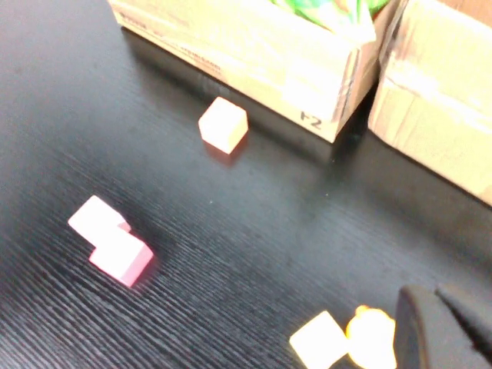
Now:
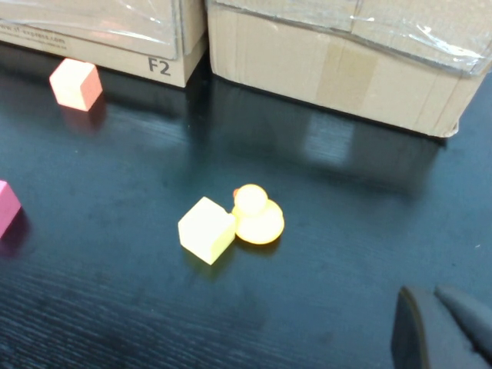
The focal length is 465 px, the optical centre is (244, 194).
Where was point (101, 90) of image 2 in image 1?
[247, 129]
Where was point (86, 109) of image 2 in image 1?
[228, 152]
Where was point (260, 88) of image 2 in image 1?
[418, 161]
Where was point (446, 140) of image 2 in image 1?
out of view
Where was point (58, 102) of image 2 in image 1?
[203, 139]
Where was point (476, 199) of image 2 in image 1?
out of view
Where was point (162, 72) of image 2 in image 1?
[312, 124]
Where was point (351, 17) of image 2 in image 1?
out of view
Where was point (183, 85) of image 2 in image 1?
[331, 141]
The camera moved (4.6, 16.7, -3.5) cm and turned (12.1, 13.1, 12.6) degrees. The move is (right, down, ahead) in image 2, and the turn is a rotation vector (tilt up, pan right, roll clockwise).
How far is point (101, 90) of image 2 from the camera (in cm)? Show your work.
Same point in image 1: (247, 129)
Lens distortion: small
Without the rotation = (247, 129) rotated by (-12.1, -13.1, -12.6) degrees = (136, 240)
Parallax in y = 240 - 90 = 150 px
Pixels from centre = 240 - 194 = 46 px
Depth = (focal length * move down - pixels from centre * move ahead) / parallax = (465 * 16.7 - 46 * (-3.5)) / 150 = (7765.5 - (-161)) / 150 = 7926.5 / 150 = 52.8 cm
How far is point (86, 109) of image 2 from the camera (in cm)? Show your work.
Same point in image 1: (228, 152)
Lens distortion: small
Without the rotation = (228, 152) rotated by (-12.1, -13.1, -12.6) degrees = (121, 267)
Parallax in y = 267 - 109 = 158 px
Pixels from centre = 267 - 194 = 73 px
Depth = (focal length * move down - pixels from centre * move ahead) / parallax = (465 * 16.7 - 73 * (-3.5)) / 158 = (7765.5 - (-255.5)) / 158 = 8021 / 158 = 50.8 cm
